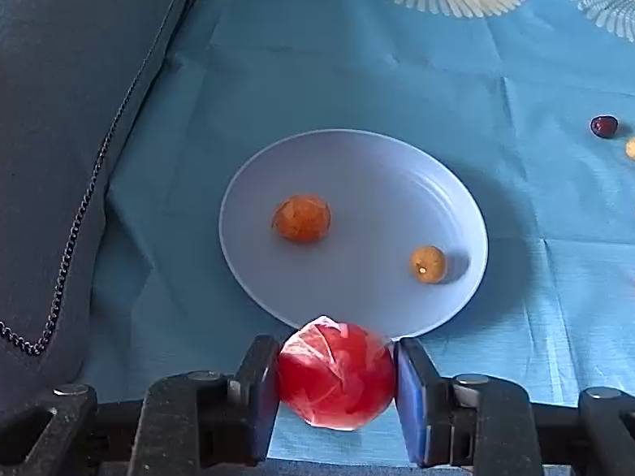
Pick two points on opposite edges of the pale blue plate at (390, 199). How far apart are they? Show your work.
True span ≈ 19.8 cm
Opposite edges: (219, 216), (487, 248)
Apparent span = √((487 − 219)² + (248 − 216)²) = 270 px
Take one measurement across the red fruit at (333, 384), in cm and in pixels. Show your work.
True span ≈ 2.4 cm
Opposite edges: (321, 426), (350, 325)
Apparent span = √((350 − 321)² + (426 − 325)²) = 105 px
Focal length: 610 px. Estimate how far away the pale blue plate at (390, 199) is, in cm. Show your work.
Distance from the camera = focal length × true span / apparent span = 610 × 19.8 / 270 = 44.7 cm
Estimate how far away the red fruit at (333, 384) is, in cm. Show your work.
Distance from the camera = focal length × true span / apparent span = 610 × 2.4 / 105 = 13.9 cm
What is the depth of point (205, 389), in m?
0.099
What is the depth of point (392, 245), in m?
0.453
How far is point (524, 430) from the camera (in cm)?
8.3
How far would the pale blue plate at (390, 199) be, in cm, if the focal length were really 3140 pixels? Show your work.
Distance from the camera = focal length × true span / apparent span = 3140 × 19.8 / 270 = 230.3 cm
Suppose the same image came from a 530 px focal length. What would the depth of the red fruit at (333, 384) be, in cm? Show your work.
Distance from the camera = focal length × true span / apparent span = 530 × 2.4 / 105 = 12.1 cm
